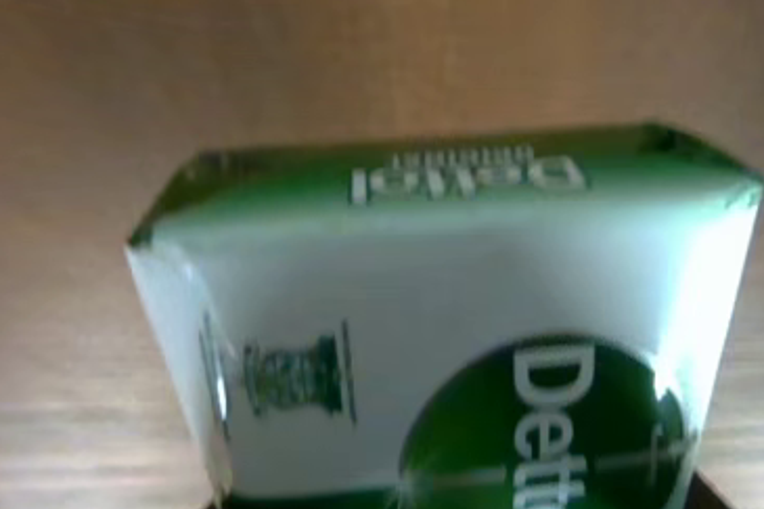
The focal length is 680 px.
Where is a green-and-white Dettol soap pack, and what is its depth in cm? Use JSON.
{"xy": [440, 304], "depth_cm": 5.8}
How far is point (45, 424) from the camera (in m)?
0.182
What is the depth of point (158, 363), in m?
0.174
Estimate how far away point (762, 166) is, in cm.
15.0
